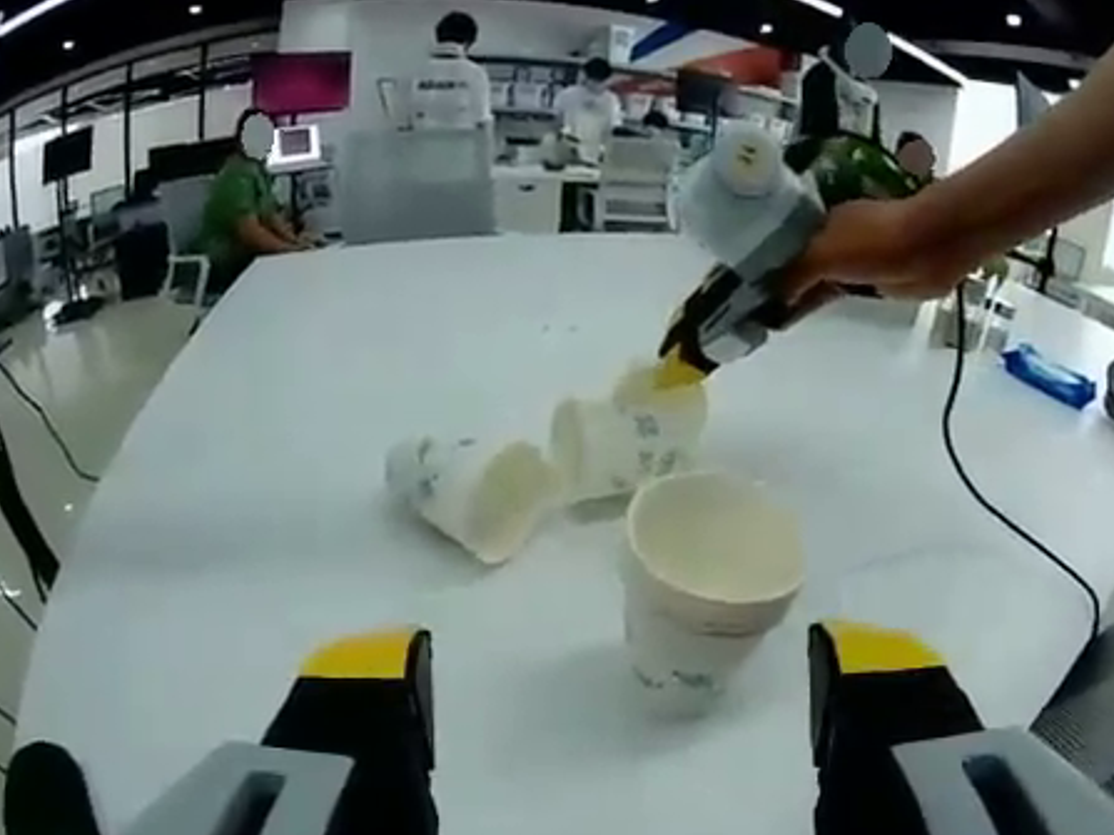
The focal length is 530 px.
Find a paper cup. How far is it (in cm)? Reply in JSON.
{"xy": [484, 494], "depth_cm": 28.4}
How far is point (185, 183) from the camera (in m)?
1.53
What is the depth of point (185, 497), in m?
0.30
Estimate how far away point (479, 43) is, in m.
4.11
